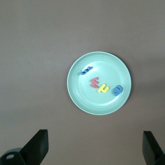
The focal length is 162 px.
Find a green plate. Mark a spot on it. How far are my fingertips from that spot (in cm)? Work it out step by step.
Where the fingertips would meet: at (95, 139), depth ≈ 16.4 cm
Green plate: at (97, 103), depth ≈ 52.7 cm
Ahead = object depth - fingertip depth = 52.7 - 16.4 = 36.3 cm
Right of the fingertips ≈ -1.9 cm
Down from the fingertips ≈ 2.1 cm
Total distance = sqrt(ahead^2 + right^2 + down^2) = sqrt(36.3^2 + (-1.9)^2 + 2.1^2) = 36.4 cm
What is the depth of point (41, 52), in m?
0.53
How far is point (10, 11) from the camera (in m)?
0.52
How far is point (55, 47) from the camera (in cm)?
52.4
